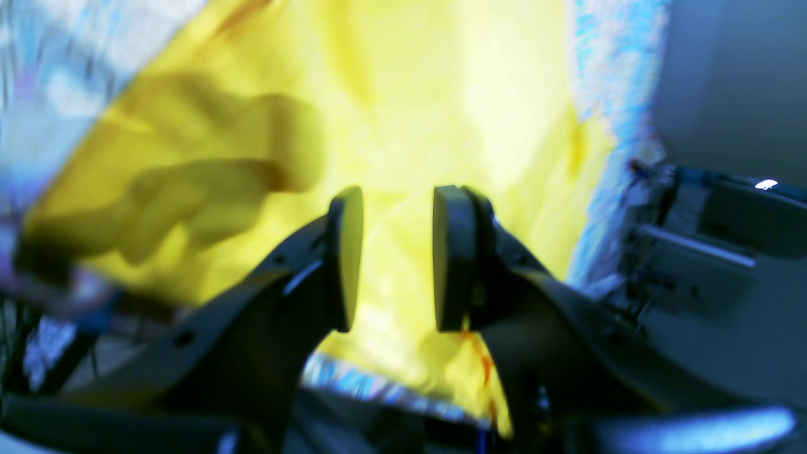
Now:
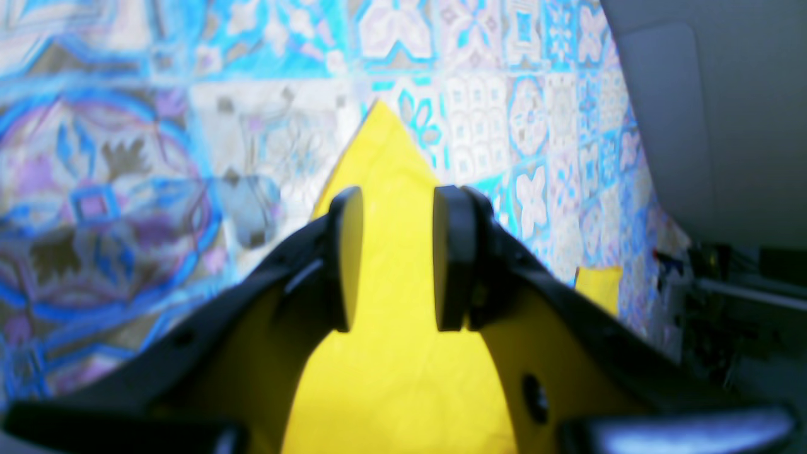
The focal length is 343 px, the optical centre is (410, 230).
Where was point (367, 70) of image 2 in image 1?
out of view
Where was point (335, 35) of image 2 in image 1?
out of view
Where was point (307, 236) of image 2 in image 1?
on the gripper
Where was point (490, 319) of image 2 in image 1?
on the gripper
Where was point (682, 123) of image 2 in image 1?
[704, 16]
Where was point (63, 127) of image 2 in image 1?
out of view
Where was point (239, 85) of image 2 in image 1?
out of view
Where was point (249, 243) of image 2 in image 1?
out of view
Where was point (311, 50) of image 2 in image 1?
out of view
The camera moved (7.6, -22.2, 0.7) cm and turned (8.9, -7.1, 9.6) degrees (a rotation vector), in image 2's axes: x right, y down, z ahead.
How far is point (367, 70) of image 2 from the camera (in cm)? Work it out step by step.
Same point in image 1: out of view, so can't triangulate
Depth ~ 22.3 cm
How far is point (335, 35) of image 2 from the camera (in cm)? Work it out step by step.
Same point in image 1: out of view, so can't triangulate
Depth ~ 20.6 cm
